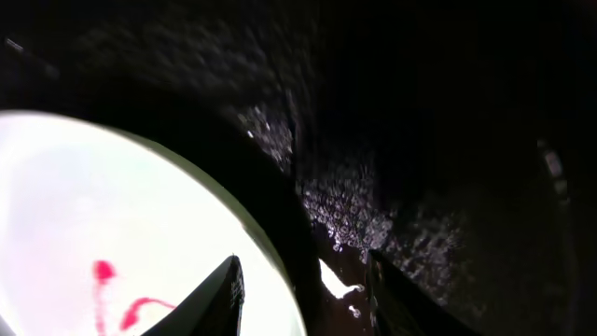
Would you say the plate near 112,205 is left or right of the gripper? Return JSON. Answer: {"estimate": "left"}
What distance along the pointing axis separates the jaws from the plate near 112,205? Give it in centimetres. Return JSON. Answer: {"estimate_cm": 3.9}
